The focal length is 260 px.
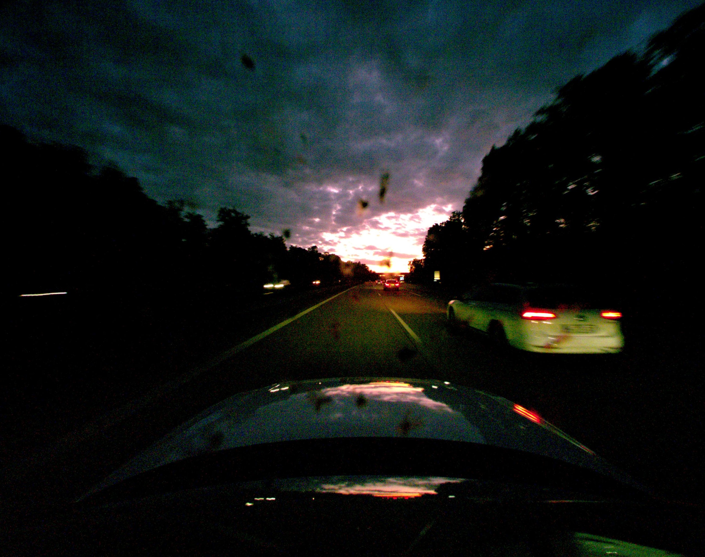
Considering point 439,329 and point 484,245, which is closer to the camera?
point 439,329

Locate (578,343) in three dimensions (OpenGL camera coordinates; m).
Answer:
(2.88, -0.86, -3.43)

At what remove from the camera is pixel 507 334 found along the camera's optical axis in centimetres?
498

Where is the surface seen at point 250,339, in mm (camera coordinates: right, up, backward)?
(-2712, -1560, -6721)

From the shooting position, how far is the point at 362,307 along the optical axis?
14.1 m

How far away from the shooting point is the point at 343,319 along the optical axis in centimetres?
986

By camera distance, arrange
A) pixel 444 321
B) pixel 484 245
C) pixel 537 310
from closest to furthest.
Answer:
1. pixel 537 310
2. pixel 444 321
3. pixel 484 245

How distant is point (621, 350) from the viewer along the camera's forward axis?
10.6 ft

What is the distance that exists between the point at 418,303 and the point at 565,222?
46.3 m

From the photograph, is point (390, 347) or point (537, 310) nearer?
point (537, 310)

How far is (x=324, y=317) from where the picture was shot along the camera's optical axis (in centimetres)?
1040

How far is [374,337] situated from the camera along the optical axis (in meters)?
6.79

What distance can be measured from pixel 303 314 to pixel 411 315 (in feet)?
15.1

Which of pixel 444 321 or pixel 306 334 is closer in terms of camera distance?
pixel 306 334

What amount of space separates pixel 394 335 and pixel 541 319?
3.61 m

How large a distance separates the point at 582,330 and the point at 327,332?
566cm

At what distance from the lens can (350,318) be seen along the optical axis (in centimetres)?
1005

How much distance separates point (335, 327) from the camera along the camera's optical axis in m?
8.26

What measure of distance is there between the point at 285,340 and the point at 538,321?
526 cm

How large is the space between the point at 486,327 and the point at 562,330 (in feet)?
7.17

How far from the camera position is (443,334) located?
7.00m

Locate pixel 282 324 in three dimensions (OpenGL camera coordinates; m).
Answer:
(-2.51, -1.57, -8.84)

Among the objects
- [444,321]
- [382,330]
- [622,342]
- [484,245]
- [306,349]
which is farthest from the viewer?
[484,245]
